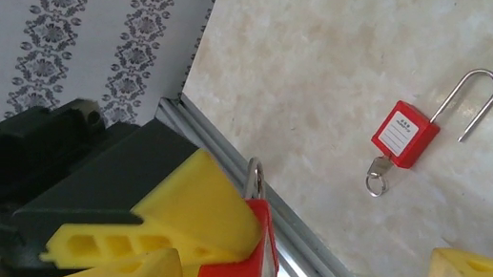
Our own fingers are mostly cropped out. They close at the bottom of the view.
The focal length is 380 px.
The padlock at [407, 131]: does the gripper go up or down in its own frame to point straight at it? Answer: down
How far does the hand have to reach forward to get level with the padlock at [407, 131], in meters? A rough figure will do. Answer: 0.21
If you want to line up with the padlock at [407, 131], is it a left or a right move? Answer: right
